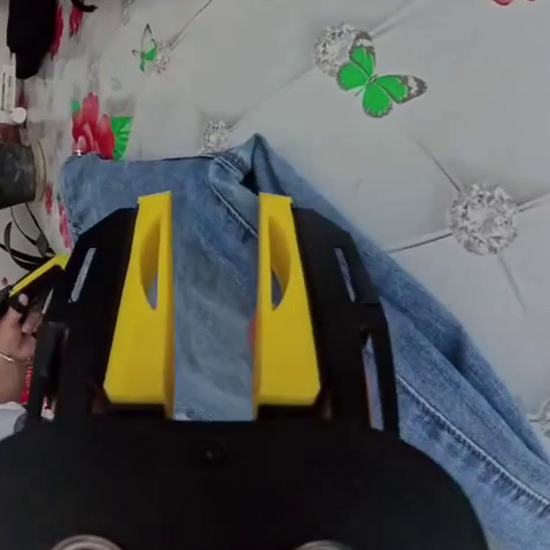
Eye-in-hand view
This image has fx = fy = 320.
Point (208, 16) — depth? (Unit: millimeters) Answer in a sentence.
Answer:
Point (208, 16) lies at roughly 220 millimeters from the camera.
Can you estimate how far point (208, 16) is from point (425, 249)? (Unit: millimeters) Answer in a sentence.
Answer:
From point (425, 249) to point (208, 16) it is 257 millimeters.
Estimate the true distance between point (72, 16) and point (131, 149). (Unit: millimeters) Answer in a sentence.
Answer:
The segment joining point (72, 16) and point (131, 149) has a length of 375 millimeters.
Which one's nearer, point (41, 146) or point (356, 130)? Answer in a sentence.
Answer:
Of the two, point (41, 146) and point (356, 130), the one nearest the camera is point (356, 130).
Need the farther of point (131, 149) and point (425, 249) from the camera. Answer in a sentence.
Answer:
For point (131, 149) versus point (425, 249), the deeper object is point (131, 149).
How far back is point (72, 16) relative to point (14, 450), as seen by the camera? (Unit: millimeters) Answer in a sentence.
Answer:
Measured from the camera, point (72, 16) sits behind point (14, 450) by 348 millimeters.
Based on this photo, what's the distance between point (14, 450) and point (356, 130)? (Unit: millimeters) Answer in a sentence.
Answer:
Taking depth into account, point (14, 450) and point (356, 130) are 209 millimeters apart.
